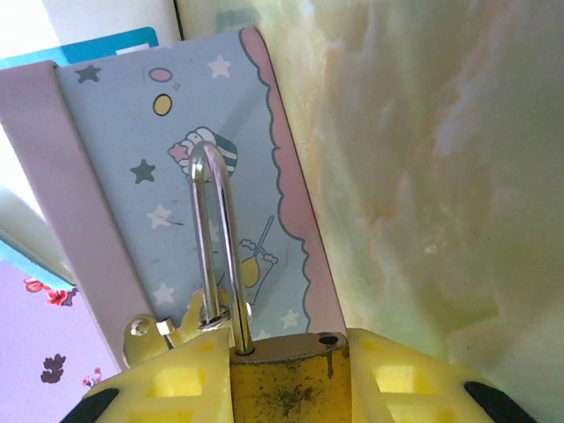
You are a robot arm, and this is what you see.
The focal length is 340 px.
is pixel <59, 141> closer than 3 inches to the camera
Return JSON.
=> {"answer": false}
Which of these is closer to the viewer: pixel <483, 353> or pixel <160, 179>? Return JSON.
=> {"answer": "pixel <483, 353>"}
What's the length of the vector from pixel <321, 290> to pixel <91, 188> (inches)? Return JSON.
=> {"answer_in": 3.2}
Hey, which is nearer the camera, pixel <91, 188> or pixel <321, 290>? Return JSON.
=> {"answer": "pixel <91, 188>"}
Range to pixel <280, 340> (inches)? Return JSON.
=> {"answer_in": 3.4}
What's the range from the camera to pixel <78, 272> (inches)? Return JSON.
=> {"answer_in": 4.2}
If you stretched a string from pixel <78, 272> straight to pixel <483, 353>, how long would it be (inches)? Return JSON.
=> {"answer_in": 4.3}
I need the actual distance from pixel <59, 141> to pixel <160, 179>, not the on-screen one. In inches, please. Return JSON.
=> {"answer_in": 1.1}
